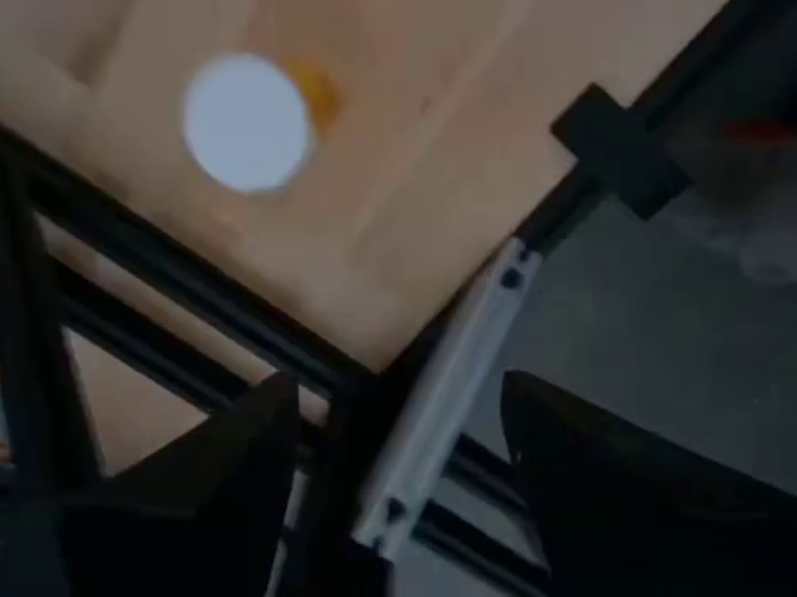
[INFO] depth to the white-capped orange bottle (metres): 0.183
[INFO] width (the white-capped orange bottle) (metres): 0.047
[INFO] the black frame rail depth (metres): 0.302
[INFO] estimated 3D distance, the black frame rail at column 480, row 463 to the white-capped orange bottle at column 251, row 121 (metres): 0.220
